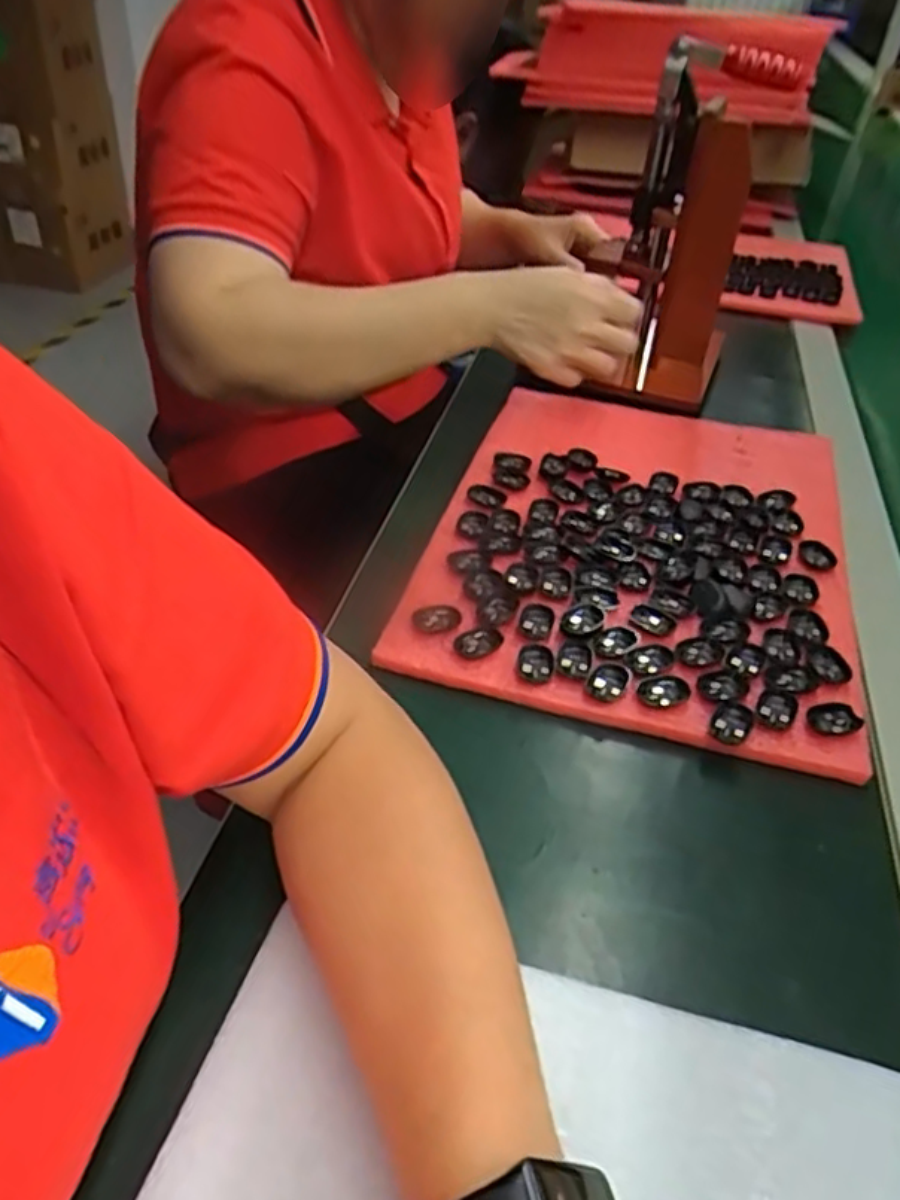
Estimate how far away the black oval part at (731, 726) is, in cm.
42.7
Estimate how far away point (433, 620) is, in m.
0.474
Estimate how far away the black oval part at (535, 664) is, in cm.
45.1
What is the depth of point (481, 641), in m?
0.460
